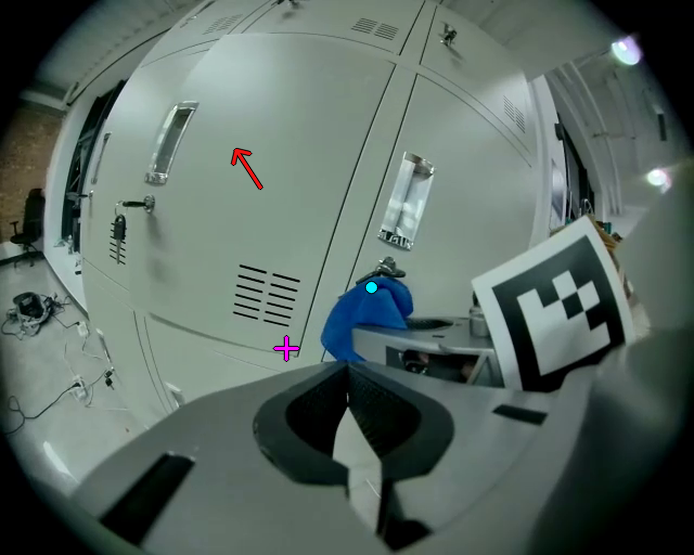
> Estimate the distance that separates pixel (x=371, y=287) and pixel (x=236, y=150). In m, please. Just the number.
0.197
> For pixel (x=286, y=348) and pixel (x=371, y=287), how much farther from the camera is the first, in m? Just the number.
0.040
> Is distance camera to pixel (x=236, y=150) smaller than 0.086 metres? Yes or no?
No
